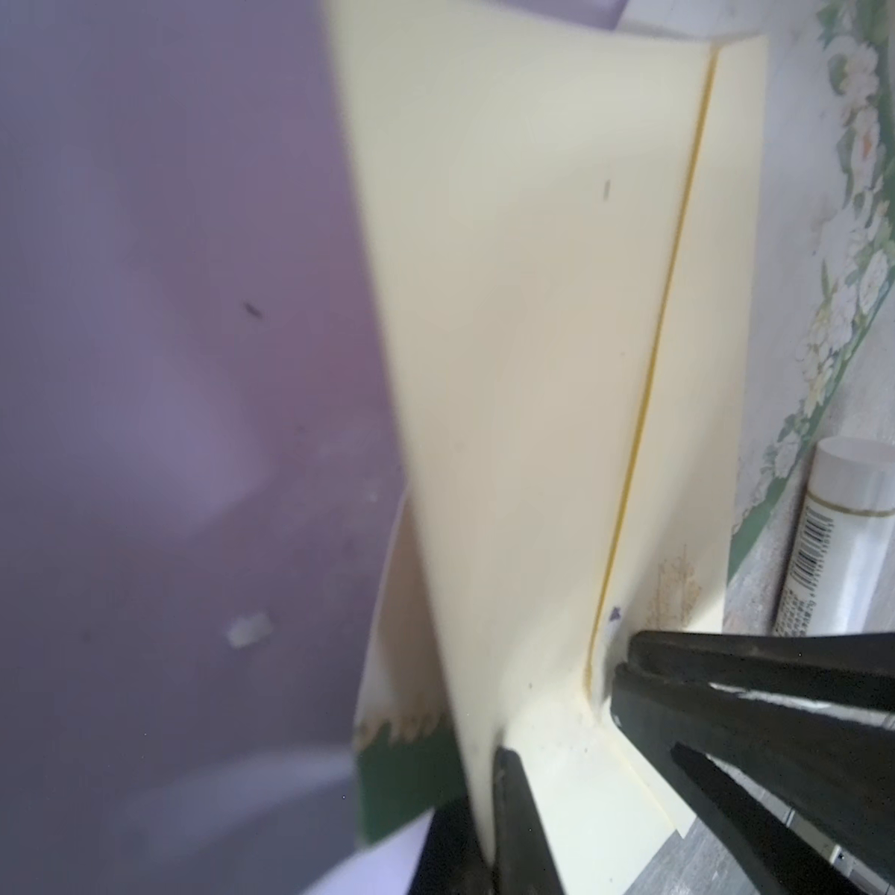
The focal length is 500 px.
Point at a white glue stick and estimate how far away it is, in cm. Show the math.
Location: (857, 489)
Endpoints: (797, 531), (886, 552)
Size in pixels = √((886 - 797)² + (552 - 531)²) = 91 px
Actual size ≈ 2.9 cm
Depth = focal length · actual size / size in pixels = 500 · 2.9 / 91 = 15.9 cm
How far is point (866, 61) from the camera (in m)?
0.12
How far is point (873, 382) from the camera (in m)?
0.18
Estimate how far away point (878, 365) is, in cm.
18.3
